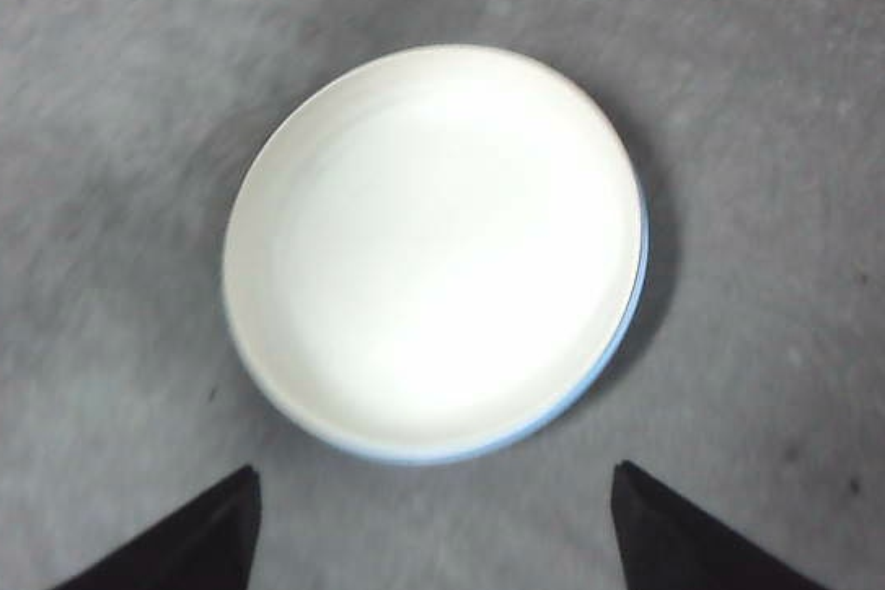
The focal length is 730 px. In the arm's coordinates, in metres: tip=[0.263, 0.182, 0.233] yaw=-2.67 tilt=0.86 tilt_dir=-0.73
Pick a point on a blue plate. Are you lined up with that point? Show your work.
Blue plate: pixel (633, 307)
Where the gripper would land if lowered straight down: (625, 576)
Error right in the picture ~ 0.017 m
Error up in the picture ~ 0.102 m
Picture right, in the arm's axes = (cos(yaw), sin(yaw)) = (cos(-2.67), sin(-2.67)) = (-0.891, -0.454)
Picture up, in the arm's axes = (-sin(yaw), cos(yaw)) = (0.454, -0.891)
Move = error right * picture right + error up * picture up = 0.017 * (-0.891, -0.454) + 0.102 * (0.454, -0.891) = (0.031, -0.099) m
New position = tip + move = (0.263, 0.182) + (0.031, -0.099) = (0.294, 0.083) m
Distance to move = sqrt(0.031**2 + (-0.099)**2) = 0.104 m
Lined up (within 0.02 m)? 0.104 >= 0.02, so no
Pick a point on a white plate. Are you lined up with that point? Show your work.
White plate: pixel (434, 250)
Where the gripper would land if lowered straight down: (625, 576)
Error right in the picture ~ -0.076 m
Error up in the picture ~ 0.153 m
Picture right, in the arm's axes = (cos(yaw), sin(yaw)) = (cos(-2.67), sin(-2.67)) = (-0.891, -0.454)
Picture up, in the arm's axes = (-sin(yaw), cos(yaw)) = (0.454, -0.891)
Move = error right * picture right + error up * picture up = -0.076 * (-0.891, -0.454) + 0.153 * (0.454, -0.891) = (0.137, -0.102) m
New position = tip + move = (0.263, 0.182) + (0.137, -0.102) = (0.400, 0.080) m
Distance to move = sqrt(0.137**2 + (-0.102)**2) = 0.171 m
Lined up (within 0.02 m)? 0.171 >= 0.02, so no
